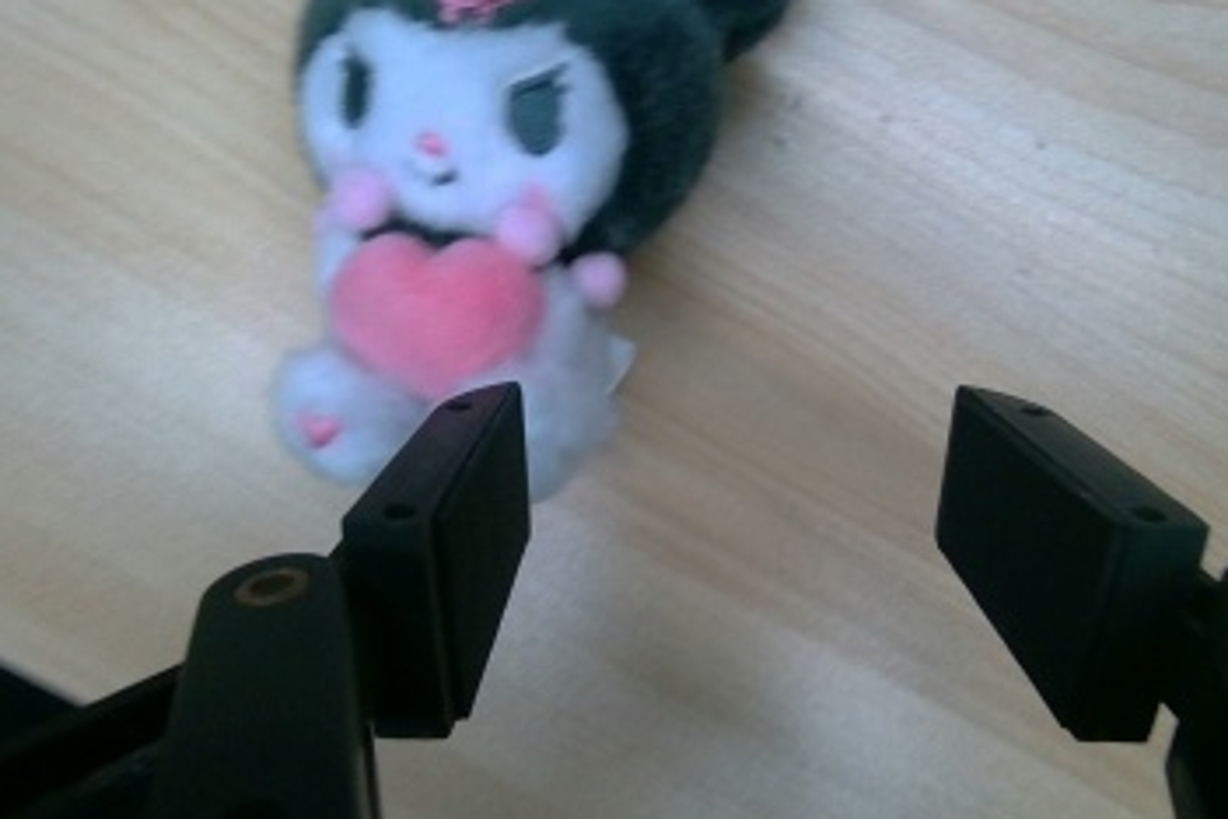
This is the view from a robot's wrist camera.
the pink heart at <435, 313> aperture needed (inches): 1.1
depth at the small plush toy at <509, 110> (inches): 4.4
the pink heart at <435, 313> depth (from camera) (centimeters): 11.1
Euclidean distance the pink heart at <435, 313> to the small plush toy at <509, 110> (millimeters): 32
